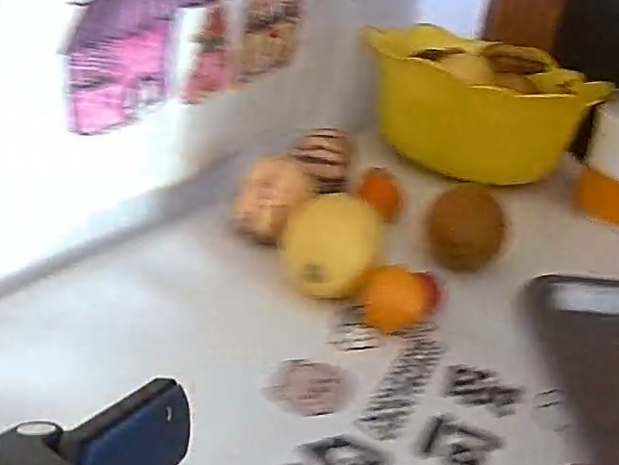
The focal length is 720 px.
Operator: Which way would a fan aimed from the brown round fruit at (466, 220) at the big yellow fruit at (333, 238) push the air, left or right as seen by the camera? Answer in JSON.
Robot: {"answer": "left"}
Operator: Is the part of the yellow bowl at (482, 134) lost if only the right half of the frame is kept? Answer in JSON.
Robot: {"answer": "no"}
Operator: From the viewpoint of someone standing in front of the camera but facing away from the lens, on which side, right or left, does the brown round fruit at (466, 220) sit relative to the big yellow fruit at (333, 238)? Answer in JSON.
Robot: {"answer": "right"}
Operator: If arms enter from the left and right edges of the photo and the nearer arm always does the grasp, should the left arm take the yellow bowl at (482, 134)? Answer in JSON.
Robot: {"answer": "no"}
